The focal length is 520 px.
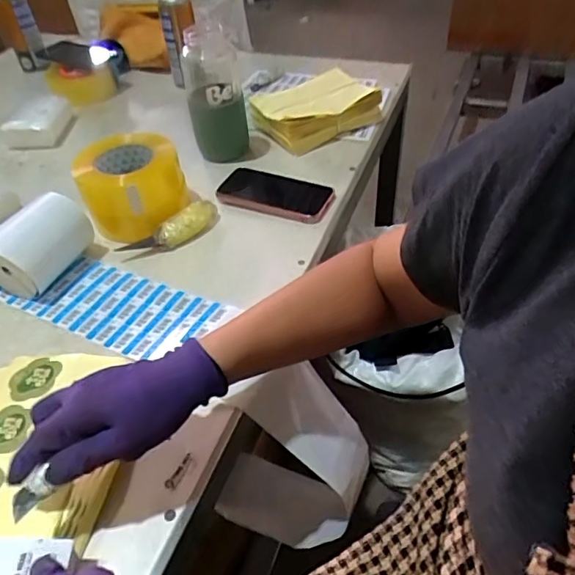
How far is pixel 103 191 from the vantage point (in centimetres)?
60.9

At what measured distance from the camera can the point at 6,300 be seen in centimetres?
62.7

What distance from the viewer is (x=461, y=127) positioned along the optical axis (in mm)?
1674

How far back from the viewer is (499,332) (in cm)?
28.9

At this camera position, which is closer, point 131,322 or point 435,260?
point 435,260

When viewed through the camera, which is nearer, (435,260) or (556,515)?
(556,515)

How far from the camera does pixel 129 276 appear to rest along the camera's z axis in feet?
2.12

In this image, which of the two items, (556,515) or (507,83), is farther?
(507,83)

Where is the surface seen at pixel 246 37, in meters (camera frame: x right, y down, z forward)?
(-0.104, -0.627, 1.289)

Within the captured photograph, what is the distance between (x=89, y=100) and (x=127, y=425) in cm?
86.7

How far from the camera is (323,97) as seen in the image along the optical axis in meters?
0.86

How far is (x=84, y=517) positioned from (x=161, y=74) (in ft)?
2.87

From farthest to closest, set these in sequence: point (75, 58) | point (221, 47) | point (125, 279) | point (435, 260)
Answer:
point (75, 58)
point (221, 47)
point (125, 279)
point (435, 260)

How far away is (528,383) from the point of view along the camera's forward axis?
0.26 m

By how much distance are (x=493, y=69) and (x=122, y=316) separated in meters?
1.70

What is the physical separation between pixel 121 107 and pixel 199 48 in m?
0.28

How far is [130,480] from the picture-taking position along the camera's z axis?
451mm

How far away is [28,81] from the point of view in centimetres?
108.6

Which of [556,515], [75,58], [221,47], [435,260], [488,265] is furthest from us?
[75,58]

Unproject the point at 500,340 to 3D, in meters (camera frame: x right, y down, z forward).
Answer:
(0.118, 0.029, 0.285)

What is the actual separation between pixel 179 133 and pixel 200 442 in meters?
0.71

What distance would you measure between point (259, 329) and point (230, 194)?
34.5cm

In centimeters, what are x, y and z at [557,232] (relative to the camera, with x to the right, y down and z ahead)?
(13.6, -2.8, 26.0)
